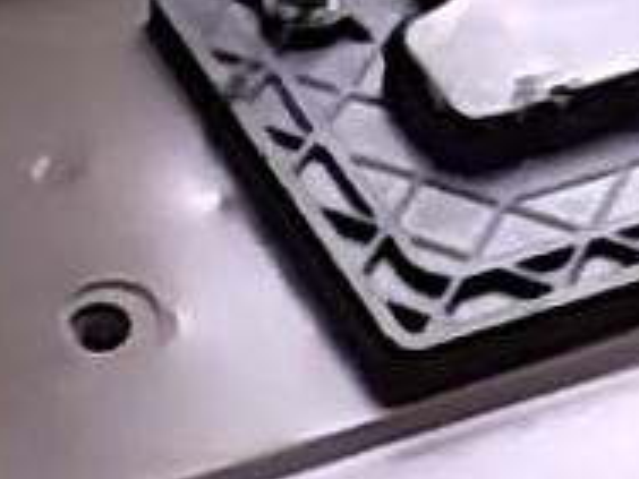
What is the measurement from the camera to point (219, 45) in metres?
0.414

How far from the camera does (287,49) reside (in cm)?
41.2

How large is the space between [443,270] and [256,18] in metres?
0.072

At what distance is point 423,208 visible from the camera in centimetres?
38.1

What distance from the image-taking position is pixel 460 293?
37.0cm

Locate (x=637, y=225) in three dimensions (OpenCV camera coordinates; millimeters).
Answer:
(55, -2, 379)

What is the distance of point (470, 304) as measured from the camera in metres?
0.371

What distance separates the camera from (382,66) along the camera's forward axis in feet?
1.340

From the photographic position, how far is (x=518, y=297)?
37.2 cm

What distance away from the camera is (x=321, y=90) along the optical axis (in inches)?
15.91

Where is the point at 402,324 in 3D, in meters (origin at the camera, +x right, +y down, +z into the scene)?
(0.014, 0.014, 0.362)

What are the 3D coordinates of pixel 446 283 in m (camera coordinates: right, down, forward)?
(0.021, 0.007, 0.370)

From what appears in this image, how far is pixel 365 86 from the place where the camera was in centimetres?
40.8
